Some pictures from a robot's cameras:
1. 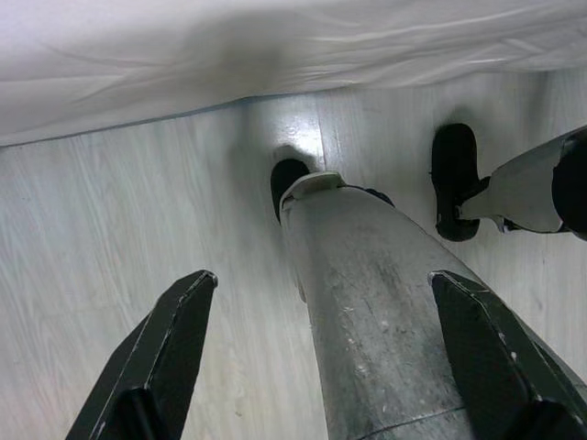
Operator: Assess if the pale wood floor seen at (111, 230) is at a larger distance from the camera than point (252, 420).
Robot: no
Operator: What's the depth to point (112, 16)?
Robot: 18.1 centimeters
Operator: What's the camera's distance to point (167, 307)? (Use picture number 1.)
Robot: 8.6 centimeters
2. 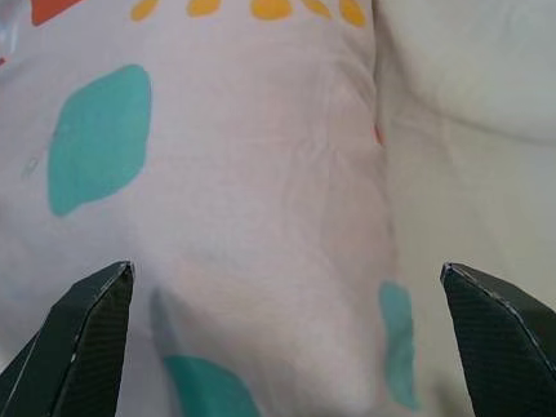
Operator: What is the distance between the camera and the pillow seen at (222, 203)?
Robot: 12.9 centimeters
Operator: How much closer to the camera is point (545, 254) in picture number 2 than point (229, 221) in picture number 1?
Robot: 41.1 centimeters
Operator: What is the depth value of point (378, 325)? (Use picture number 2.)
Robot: 12.1 centimeters
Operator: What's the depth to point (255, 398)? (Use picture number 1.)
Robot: 68.6 centimeters
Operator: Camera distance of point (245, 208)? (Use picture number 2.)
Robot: 12.9 centimeters
